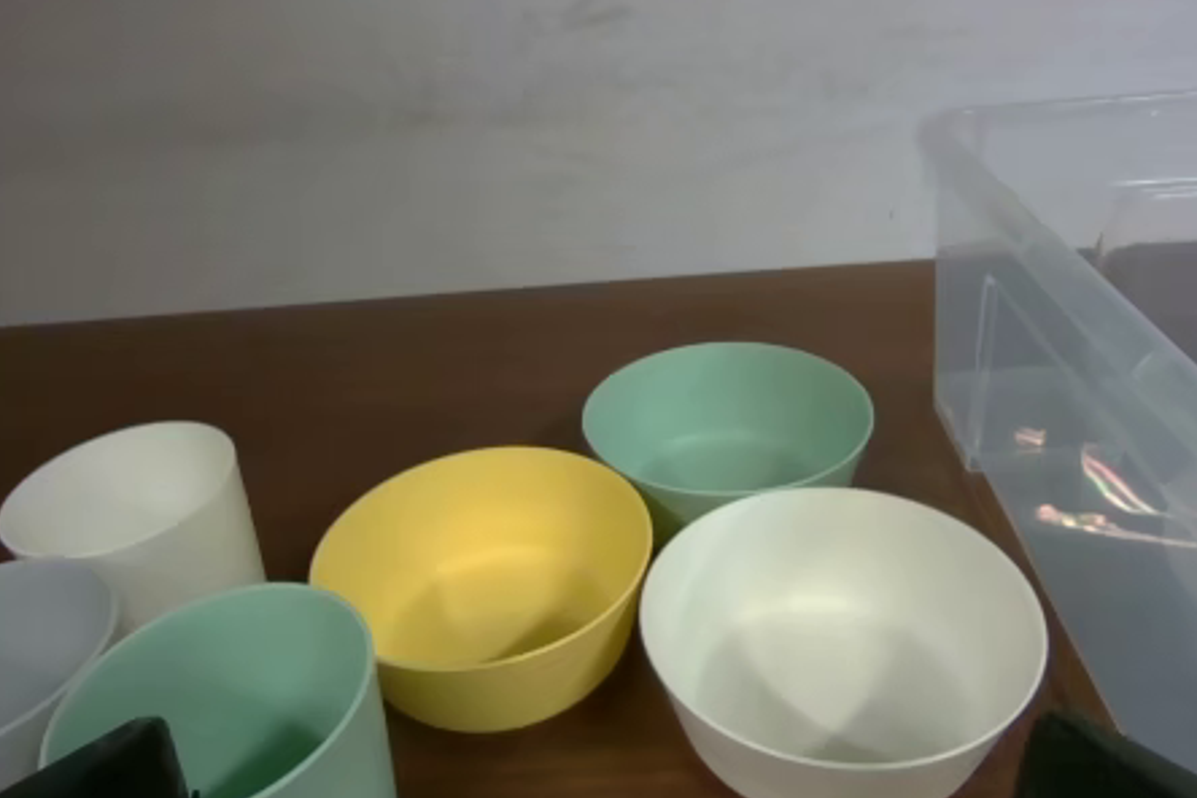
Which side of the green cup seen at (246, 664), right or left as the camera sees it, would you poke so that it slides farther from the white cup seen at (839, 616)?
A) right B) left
A
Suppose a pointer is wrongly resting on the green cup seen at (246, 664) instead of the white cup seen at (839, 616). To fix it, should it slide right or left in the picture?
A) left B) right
B
